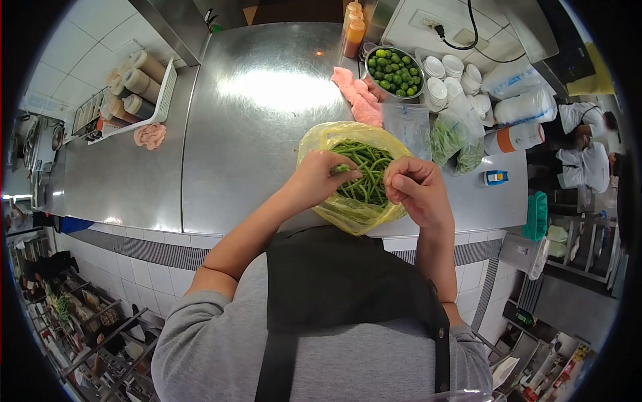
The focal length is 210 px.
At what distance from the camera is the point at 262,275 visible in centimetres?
23.0

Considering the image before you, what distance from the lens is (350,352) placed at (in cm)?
15.8

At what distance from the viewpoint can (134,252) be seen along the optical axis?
1391 millimetres

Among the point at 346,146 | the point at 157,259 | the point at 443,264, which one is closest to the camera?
the point at 443,264

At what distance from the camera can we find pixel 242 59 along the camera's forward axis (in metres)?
0.524

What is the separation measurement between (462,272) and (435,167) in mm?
1930

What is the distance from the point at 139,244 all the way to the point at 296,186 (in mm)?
2103

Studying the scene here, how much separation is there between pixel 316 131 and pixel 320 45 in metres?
0.433

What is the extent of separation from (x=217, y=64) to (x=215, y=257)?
0.622 metres

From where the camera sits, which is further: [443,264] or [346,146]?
[346,146]

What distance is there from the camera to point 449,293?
1.051ft

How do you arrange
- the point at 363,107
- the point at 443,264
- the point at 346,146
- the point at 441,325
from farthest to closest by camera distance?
the point at 363,107 → the point at 346,146 → the point at 443,264 → the point at 441,325

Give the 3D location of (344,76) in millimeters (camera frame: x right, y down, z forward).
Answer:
(65, -359, 512)

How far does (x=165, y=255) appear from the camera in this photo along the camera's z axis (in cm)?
149.0

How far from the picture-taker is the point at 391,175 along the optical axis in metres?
0.253

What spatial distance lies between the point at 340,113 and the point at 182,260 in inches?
69.86

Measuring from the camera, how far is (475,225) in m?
0.659

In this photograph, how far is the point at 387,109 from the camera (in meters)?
0.509

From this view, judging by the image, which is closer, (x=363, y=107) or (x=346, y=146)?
(x=346, y=146)

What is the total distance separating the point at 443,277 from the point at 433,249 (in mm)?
68

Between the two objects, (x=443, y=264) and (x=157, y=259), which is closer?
(x=443, y=264)

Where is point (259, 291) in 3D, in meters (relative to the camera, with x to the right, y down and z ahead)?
(-0.071, 0.103, 0.213)

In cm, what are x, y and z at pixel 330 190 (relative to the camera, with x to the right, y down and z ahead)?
(1.3, -1.6, 30.4)
